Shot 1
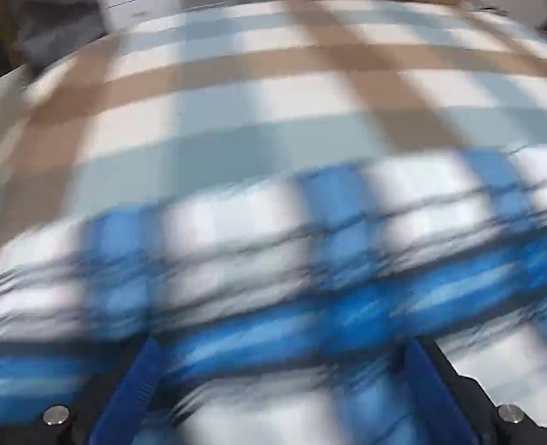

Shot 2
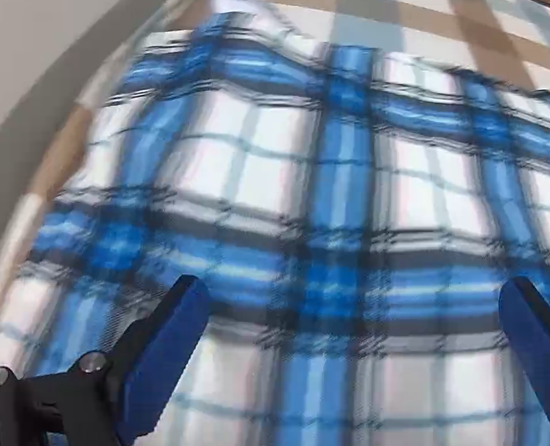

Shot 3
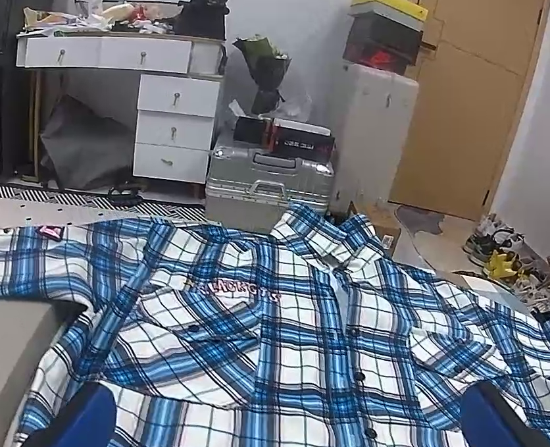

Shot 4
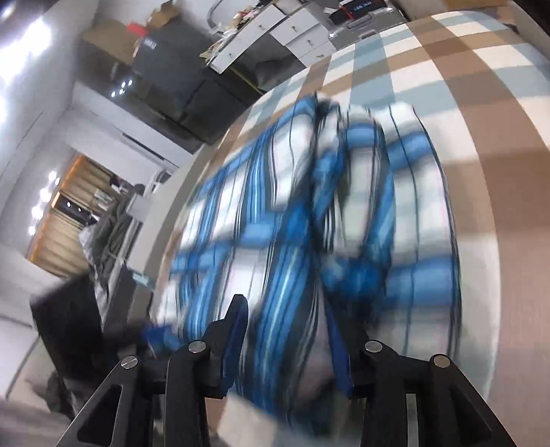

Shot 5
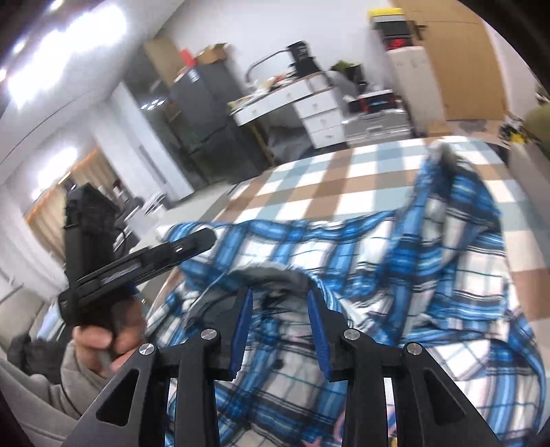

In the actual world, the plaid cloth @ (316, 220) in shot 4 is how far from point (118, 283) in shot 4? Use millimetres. 1642
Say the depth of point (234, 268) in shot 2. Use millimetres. 139
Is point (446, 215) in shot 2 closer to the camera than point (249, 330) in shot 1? no
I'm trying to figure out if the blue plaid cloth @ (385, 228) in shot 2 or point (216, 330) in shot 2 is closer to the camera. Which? point (216, 330) in shot 2
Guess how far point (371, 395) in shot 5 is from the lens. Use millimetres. 45
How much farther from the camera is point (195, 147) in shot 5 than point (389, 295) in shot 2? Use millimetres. 1989
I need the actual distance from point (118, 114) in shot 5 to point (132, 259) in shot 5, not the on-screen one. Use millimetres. 3274
